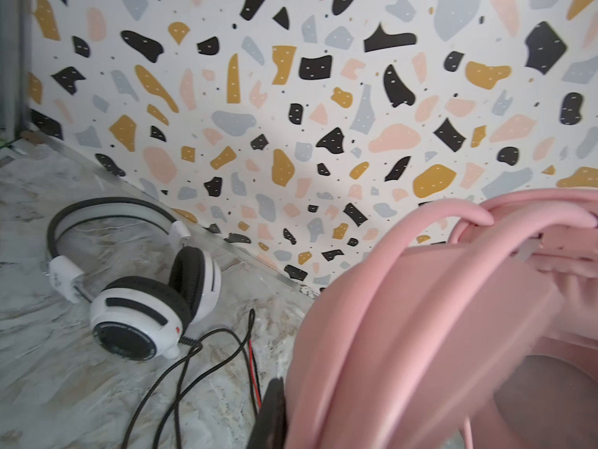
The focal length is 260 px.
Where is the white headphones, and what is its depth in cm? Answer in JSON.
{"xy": [142, 313], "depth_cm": 27.4}
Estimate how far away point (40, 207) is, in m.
0.351
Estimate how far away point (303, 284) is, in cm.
62.5
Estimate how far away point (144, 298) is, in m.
0.277
